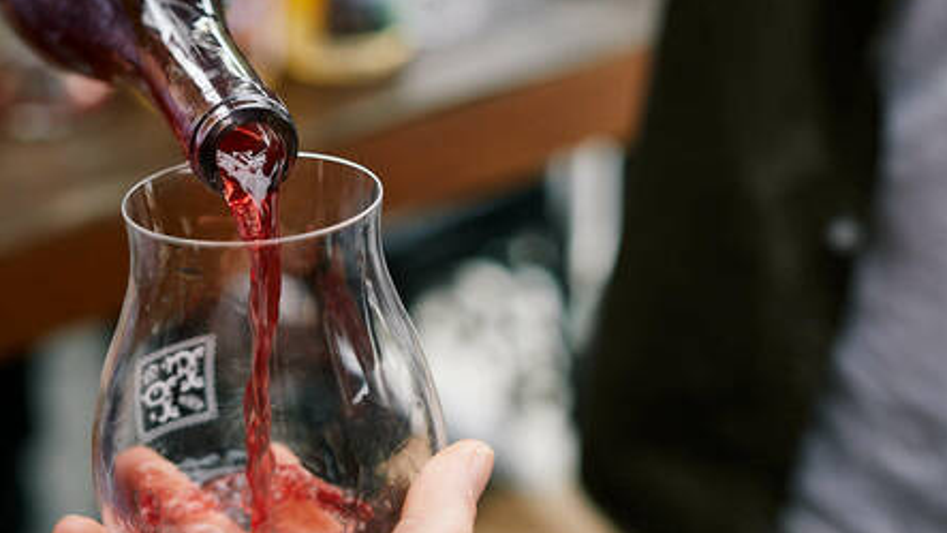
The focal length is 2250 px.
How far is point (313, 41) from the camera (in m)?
1.155
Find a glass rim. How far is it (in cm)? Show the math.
Location: (253, 242)
Endpoints: (120, 217), (381, 200)
Span in pixels = sqrt((381 - 120)^2 + (217 - 200)^2) = 262 px
Real span: about 6.4 cm
Distance from the camera = focal length * real span / span in pixels = 2250 * 6.4 / 262 = 55.0 cm
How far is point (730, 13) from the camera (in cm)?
83.7
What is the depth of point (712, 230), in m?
0.861
